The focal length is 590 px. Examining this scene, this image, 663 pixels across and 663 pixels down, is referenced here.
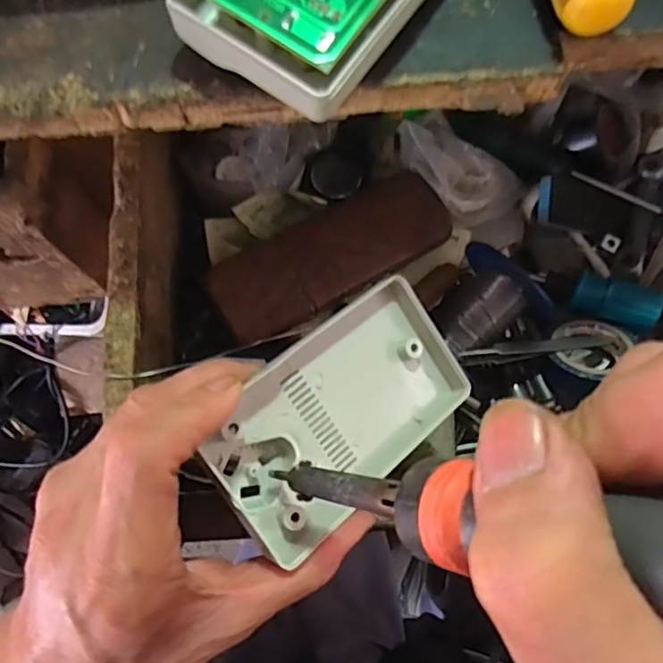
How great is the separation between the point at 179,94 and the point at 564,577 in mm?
188

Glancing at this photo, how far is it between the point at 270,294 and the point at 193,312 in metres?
0.064

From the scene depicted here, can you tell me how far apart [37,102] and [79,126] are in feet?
0.049

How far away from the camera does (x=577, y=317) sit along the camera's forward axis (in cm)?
35.7

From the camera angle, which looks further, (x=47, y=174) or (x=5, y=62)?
(x=47, y=174)

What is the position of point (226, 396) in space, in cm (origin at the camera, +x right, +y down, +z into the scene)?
(-3.6, 2.2, 20.4)

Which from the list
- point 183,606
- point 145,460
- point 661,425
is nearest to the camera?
point 661,425

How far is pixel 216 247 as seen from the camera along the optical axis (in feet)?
1.162

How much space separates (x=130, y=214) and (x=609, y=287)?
0.885 feet

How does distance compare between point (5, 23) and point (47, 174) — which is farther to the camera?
point (47, 174)

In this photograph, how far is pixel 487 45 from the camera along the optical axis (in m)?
0.212

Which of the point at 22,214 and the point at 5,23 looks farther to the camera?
the point at 22,214

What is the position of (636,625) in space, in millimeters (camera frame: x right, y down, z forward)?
(47, 46, 91)

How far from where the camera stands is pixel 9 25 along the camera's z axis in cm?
21.0

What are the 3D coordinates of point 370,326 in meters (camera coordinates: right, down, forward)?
(0.017, -0.002, 0.262)

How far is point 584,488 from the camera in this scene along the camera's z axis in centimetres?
10.0

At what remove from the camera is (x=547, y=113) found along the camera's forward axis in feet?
1.260

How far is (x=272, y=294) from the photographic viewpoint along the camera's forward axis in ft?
1.089

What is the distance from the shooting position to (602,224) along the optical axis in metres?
0.391

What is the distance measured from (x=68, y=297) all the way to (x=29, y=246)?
77mm

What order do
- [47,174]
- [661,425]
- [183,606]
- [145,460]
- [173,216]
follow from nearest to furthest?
[661,425] → [145,460] → [183,606] → [47,174] → [173,216]

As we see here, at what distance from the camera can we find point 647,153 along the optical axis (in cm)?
38.9

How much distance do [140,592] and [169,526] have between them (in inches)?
0.84
